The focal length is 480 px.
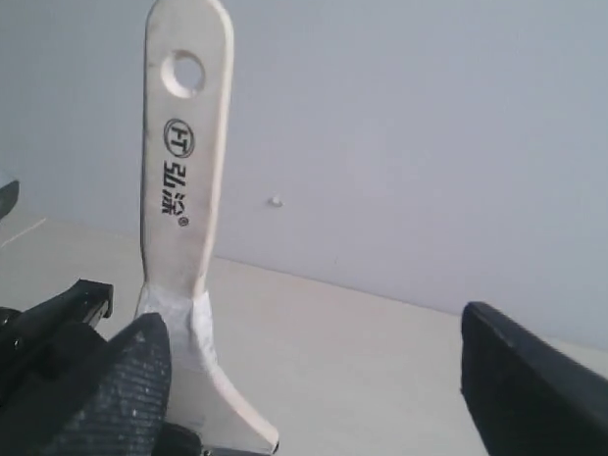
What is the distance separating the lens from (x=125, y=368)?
0.303 ft

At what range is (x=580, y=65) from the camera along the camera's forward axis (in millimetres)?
425

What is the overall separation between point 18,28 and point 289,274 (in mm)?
550

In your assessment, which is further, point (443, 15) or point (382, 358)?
point (382, 358)

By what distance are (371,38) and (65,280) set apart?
23.80 inches

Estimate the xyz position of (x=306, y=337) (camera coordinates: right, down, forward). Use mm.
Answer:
(3, 142, 633)

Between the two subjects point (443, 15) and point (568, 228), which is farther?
point (568, 228)

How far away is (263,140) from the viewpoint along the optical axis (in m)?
0.631

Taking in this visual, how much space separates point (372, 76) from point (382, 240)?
0.697 feet

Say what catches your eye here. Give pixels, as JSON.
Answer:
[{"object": "handle", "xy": [185, 180]}]

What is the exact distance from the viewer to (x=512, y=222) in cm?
53.4

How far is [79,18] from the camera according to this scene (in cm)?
66.1

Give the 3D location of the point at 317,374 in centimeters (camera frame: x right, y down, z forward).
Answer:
(1.6, 17.3, 58.2)

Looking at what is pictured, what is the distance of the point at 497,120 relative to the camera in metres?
0.484

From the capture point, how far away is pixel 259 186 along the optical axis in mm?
675

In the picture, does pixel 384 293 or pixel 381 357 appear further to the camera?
pixel 384 293

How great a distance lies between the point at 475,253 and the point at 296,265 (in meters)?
0.260

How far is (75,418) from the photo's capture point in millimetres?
75
